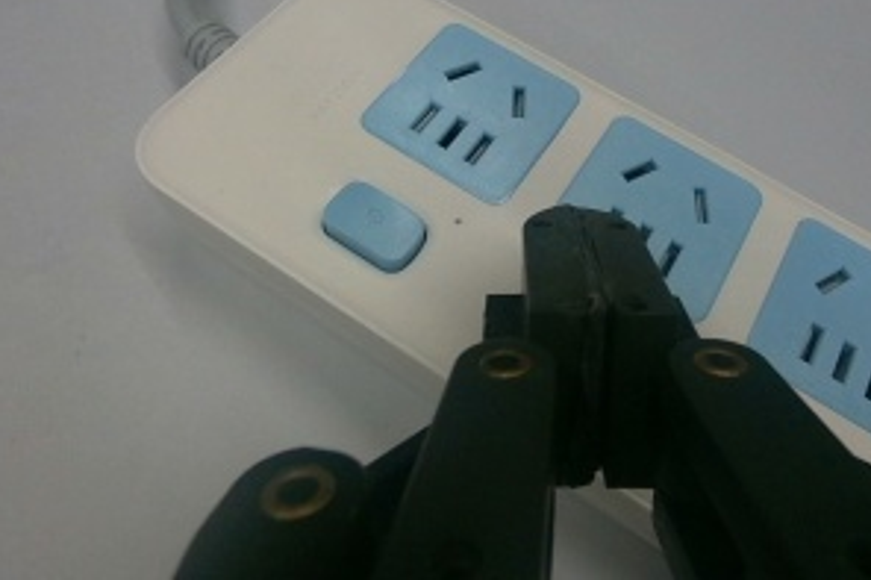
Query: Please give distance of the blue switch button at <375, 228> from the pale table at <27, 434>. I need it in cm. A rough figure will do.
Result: Roughly 8 cm in a straight line.
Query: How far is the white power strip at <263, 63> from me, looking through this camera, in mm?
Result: 130 mm or so.
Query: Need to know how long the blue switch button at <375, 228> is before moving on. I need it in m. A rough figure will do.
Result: 0.02 m, roughly.
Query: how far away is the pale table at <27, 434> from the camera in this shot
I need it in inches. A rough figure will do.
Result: The camera is 5 in from the pale table at <27, 434>.
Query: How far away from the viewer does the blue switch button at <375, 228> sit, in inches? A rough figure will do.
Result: Looks like 4 in.
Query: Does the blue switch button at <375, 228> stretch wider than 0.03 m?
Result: no
